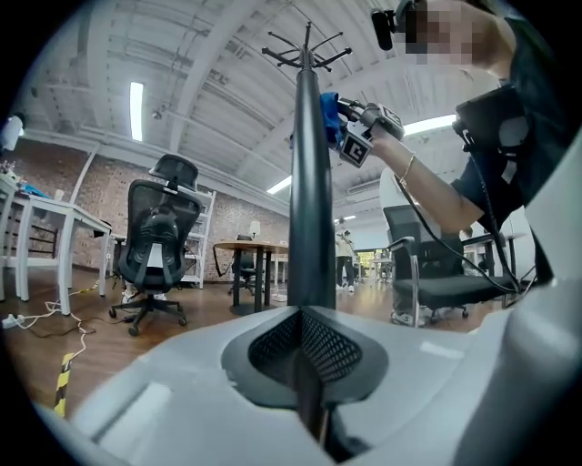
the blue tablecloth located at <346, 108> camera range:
No blue tablecloth in this image.
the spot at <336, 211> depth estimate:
5.10m.
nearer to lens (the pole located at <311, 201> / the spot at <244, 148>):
The pole located at <311, 201>.
